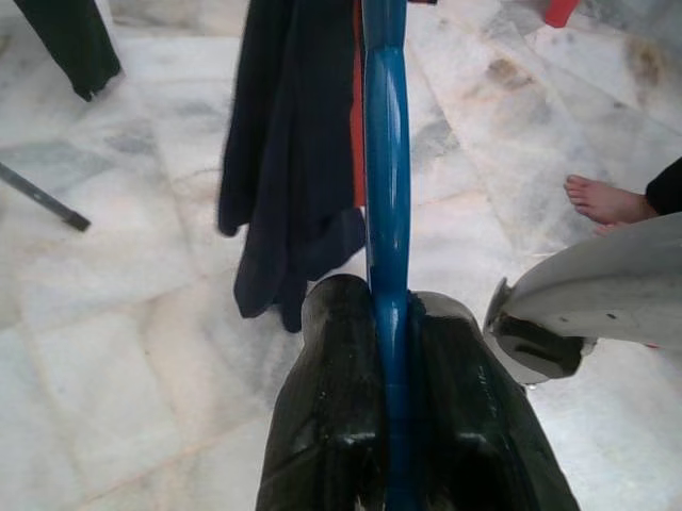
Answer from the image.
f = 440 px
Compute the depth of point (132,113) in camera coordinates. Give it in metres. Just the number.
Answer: 0.88
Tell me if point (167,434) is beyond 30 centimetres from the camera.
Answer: yes
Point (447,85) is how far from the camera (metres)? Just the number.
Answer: 1.02
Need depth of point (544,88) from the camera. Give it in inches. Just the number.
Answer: 42
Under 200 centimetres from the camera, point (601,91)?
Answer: yes
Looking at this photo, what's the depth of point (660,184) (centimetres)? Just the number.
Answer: 90
